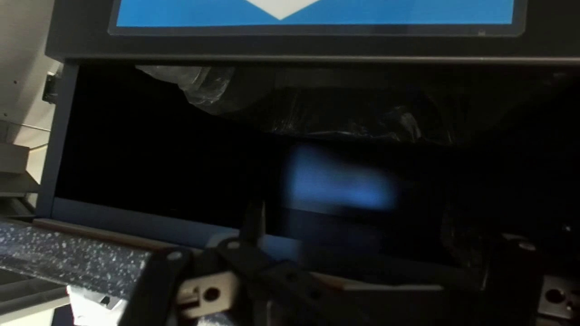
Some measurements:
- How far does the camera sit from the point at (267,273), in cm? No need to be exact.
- I'd estimate 9 cm.
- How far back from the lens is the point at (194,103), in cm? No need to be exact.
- Roughly 43 cm.
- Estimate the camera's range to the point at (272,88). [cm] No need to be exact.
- Somewhere near 58 cm.
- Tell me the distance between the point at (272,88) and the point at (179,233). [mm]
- I get 377 mm.
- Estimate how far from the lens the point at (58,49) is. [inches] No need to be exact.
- It's about 11 in away.
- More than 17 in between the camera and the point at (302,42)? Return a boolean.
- false
